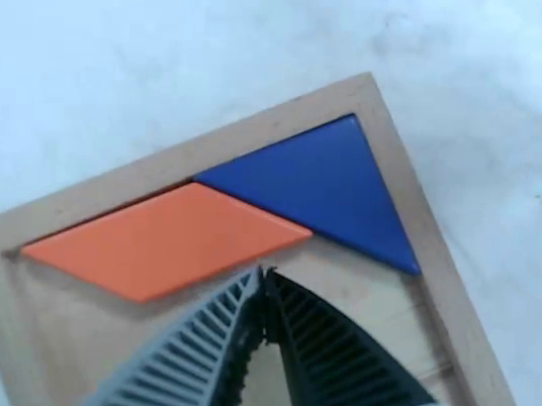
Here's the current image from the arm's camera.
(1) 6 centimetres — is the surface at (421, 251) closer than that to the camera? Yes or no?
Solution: No.
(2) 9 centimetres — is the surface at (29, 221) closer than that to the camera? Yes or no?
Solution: No.
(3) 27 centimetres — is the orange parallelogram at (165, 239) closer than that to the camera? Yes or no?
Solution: Yes.
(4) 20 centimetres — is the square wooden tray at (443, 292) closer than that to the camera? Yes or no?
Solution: Yes.
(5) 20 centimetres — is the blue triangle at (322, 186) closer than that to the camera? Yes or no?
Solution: Yes.
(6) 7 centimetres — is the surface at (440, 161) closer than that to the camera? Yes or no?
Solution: No.
